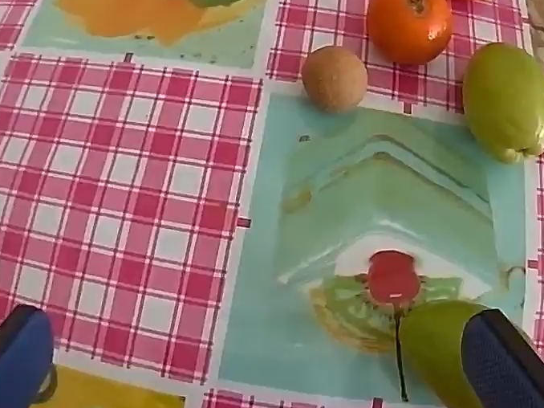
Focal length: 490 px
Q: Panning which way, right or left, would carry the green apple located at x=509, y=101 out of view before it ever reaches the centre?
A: left
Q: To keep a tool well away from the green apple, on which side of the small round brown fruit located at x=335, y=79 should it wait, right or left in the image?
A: left
